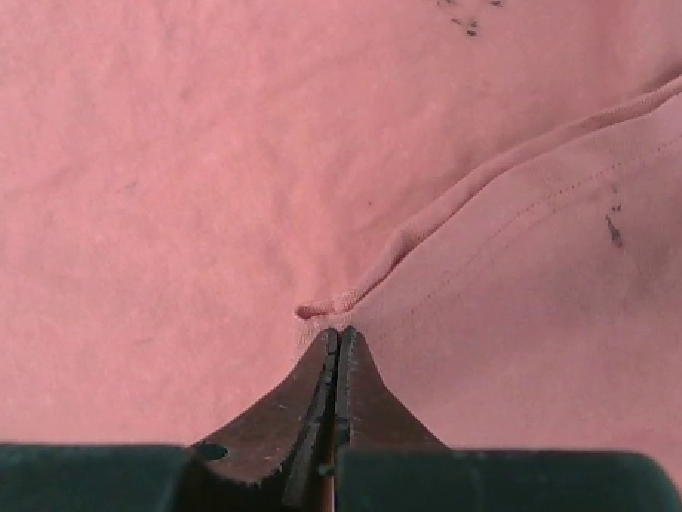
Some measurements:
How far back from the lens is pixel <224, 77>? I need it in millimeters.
Approximately 214 millimetres.
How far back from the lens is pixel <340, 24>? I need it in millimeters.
Approximately 209 millimetres.
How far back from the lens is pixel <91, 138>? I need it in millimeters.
Approximately 220 millimetres.
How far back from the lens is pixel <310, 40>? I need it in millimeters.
Approximately 210 millimetres.
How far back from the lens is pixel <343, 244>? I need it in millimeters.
Approximately 216 millimetres.
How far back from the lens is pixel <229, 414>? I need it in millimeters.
Approximately 226 millimetres.
